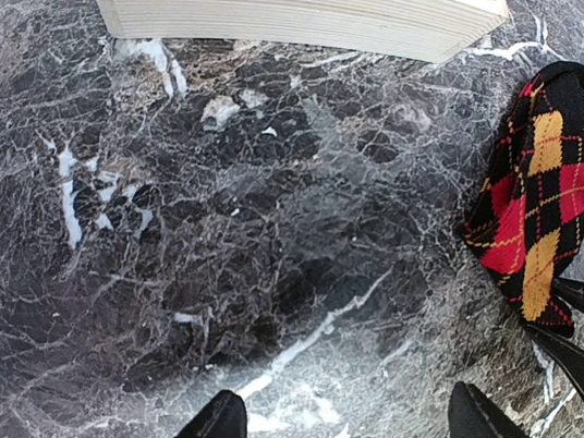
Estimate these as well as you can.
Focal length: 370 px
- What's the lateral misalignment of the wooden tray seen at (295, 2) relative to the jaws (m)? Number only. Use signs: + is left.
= +0.019
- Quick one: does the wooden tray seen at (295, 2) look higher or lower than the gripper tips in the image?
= higher
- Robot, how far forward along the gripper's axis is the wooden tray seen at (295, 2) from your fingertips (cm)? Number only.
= 8.0
